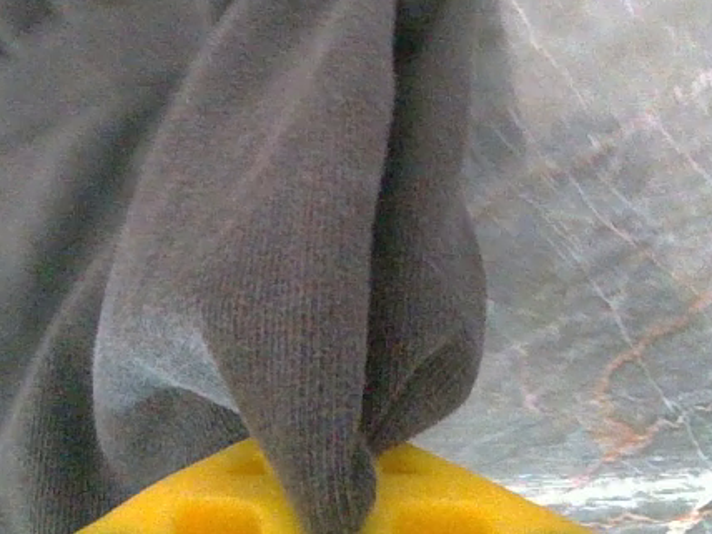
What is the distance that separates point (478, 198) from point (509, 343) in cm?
4.1

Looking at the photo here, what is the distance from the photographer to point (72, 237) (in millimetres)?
218

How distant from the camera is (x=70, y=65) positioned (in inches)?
8.36

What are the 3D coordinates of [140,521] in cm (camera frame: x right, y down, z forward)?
(-2.2, 2.6, 6.8)

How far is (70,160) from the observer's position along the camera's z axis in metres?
0.213

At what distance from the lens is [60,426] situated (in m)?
0.186

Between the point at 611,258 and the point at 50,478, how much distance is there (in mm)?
165

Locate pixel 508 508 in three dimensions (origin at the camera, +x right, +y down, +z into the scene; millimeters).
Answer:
(16, 26, 71)

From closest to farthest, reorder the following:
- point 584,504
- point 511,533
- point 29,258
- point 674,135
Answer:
point 511,533
point 674,135
point 584,504
point 29,258

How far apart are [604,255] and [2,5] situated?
8.36 inches

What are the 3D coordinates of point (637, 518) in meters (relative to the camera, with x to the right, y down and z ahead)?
(0.075, 0.067, 0.181)

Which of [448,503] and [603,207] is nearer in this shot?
[448,503]

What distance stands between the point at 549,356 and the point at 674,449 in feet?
0.127

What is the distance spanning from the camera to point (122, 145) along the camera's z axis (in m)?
0.210

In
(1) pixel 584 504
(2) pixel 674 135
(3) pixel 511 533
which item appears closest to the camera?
(3) pixel 511 533

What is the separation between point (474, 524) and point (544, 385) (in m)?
0.118

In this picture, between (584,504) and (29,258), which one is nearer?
(584,504)

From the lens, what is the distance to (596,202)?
0.171 m

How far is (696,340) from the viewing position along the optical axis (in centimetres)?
16.9

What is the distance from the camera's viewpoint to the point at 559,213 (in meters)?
0.174

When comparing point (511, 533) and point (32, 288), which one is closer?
point (511, 533)

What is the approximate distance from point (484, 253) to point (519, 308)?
1.8 cm

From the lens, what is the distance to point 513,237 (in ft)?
0.587
